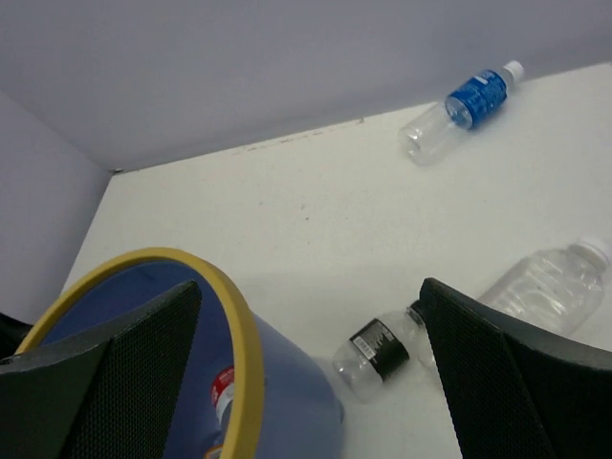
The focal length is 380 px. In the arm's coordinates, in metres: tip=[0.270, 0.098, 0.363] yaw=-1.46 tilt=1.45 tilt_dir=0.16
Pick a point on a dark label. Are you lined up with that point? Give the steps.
Dark label: at (378, 349)
Going straight down, the gripper lands at: (437, 405)
Error right in the picture ~ -0.048 m
Error up in the picture ~ 0.054 m
Picture right, in the arm's axes = (cos(yaw), sin(yaw)) = (cos(-1.46), sin(-1.46)) = (0.111, -0.994)
Picture up, in the arm's axes = (-sin(yaw), cos(yaw)) = (0.994, 0.111)
Move = error right * picture right + error up * picture up = -0.048 * (0.111, -0.994) + 0.054 * (0.994, 0.111) = (0.048, 0.054) m
Goal = tip + move = (0.270, 0.098) + (0.048, 0.054) = (0.318, 0.152) m
Distance to move = sqrt(0.048**2 + 0.054**2) = 0.072 m
Lined up (within 0.02 m)? 0.072 >= 0.02, so no
